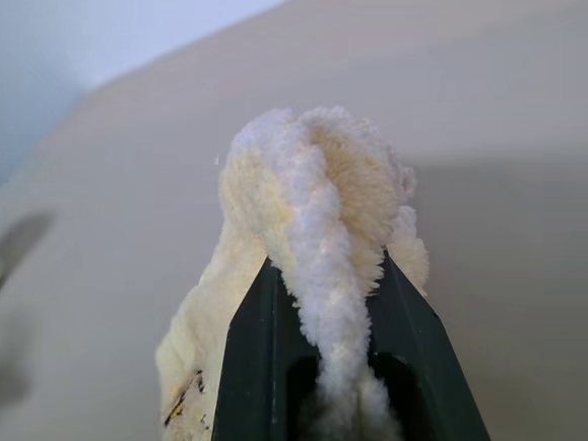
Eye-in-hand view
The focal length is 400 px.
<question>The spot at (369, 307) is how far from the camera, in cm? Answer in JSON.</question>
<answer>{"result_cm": 6.5}</answer>
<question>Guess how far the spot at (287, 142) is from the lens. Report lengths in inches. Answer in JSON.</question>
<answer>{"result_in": 3.1}</answer>
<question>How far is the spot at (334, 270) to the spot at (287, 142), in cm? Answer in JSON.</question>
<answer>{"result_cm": 2.8}</answer>
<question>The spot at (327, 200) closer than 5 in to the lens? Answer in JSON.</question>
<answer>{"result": true}</answer>
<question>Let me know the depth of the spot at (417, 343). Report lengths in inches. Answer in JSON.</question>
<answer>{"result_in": 2.4}</answer>
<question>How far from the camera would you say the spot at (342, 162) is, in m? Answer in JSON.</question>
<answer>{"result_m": 0.084}</answer>
